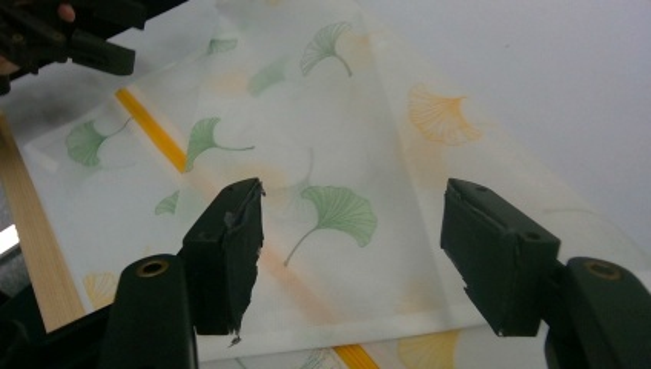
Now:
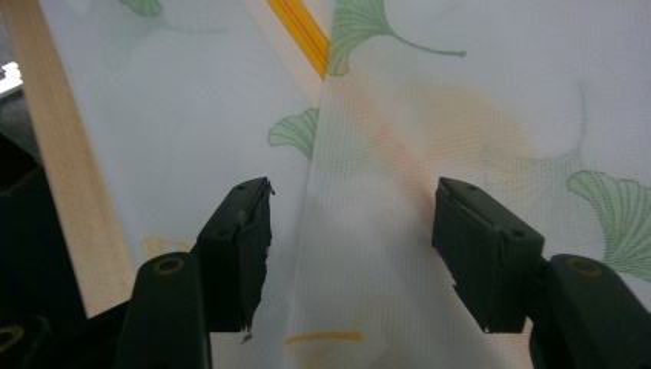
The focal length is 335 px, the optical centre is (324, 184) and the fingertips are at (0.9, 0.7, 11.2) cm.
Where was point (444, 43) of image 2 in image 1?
[243, 145]
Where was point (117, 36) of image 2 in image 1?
[73, 180]
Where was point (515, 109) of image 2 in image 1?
[277, 167]
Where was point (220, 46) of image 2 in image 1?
[130, 172]
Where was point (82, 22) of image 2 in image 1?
[53, 176]
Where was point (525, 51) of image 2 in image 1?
[284, 139]
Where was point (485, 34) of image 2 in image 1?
[264, 136]
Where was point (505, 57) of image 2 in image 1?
[274, 144]
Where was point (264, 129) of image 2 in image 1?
[153, 207]
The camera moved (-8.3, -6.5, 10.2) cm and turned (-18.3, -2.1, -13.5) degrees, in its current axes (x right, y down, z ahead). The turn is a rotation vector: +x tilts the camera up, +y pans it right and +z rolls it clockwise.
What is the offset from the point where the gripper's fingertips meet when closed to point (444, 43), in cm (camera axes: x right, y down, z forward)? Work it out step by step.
Match in image 1: (243, 145)
Lens distortion: small
With the camera's turn undone = (243, 145) rotated by (18.3, 2.1, 13.5) degrees = (274, 11)
Shift in x = 274 - 444 = -170 px
Pixels from centre = 274 - 324 = -50 px
Depth = (focal length * move right - pixels from centre * move ahead) / shift = (335 * (-8.3) - (-50) * 10.2) / (-170) = (-2780.5 - (-510)) / (-170) = -2270.5 / (-170) = 13.4 cm
Right of the camera = (x - centre x) * depth / focal length = (444 - 324) * 13.4 / 335 = 4.8 cm
Down from the camera = (y - centre y) * depth / focal length = (43 - 184) * 13.4 / 335 = -5.6 cm
Offset = (right, down, depth) - fingertips = (4.8, -5.6, 13.4) - (0.9, 0.7, 11.2) = (3.9, -6.3, 2.2) cm
Would closing now pinch that exact spot? no
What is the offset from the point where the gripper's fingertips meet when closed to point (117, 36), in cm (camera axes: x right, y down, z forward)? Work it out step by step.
Match in image 1: (73, 180)
Lens distortion: small, but there's too little parallax to triangulate reliably
Depth by eye: about 14.7 cm
Right of the camera: about -9.2 cm
Down from the camera: about -6.6 cm
Offset = (right, down, depth) - fingertips = (-9.2, -6.6, 14.7) - (0.9, 0.7, 11.2) = (-10.1, -7.3, 3.5) cm
Would closing now pinch that exact spot? no
